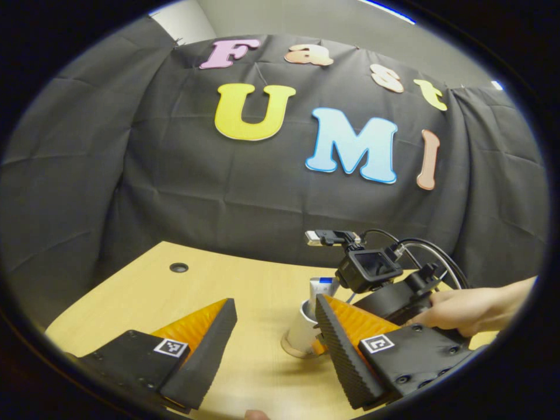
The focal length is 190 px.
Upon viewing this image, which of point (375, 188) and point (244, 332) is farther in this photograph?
point (375, 188)

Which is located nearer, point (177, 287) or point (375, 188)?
point (177, 287)

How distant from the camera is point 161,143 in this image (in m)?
0.71

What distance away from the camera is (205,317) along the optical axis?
0.10m

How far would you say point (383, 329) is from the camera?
0.247 feet

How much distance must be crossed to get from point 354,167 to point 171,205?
0.84 meters

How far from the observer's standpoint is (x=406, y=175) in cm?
74.6

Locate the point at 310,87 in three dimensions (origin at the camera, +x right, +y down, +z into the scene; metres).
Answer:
(0.158, -0.683, 0.719)

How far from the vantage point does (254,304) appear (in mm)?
422

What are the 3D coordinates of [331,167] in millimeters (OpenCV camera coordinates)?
(219, -206, 760)

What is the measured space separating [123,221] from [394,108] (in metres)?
1.59

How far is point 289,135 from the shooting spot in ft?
2.44

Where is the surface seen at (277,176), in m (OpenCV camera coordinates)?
(-0.010, -0.157, 0.758)

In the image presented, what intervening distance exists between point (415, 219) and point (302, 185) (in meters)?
0.62

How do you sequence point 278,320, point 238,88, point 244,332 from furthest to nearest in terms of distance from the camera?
point 238,88 > point 278,320 > point 244,332

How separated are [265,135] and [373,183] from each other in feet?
1.74

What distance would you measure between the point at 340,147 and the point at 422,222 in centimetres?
61.7

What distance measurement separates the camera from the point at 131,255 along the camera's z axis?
0.76 meters

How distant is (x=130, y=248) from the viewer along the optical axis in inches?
29.59

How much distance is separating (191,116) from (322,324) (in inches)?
37.46

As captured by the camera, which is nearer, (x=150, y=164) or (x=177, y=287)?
(x=177, y=287)

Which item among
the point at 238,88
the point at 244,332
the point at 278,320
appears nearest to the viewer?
the point at 244,332

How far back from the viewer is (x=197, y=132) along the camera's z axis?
2.347 feet
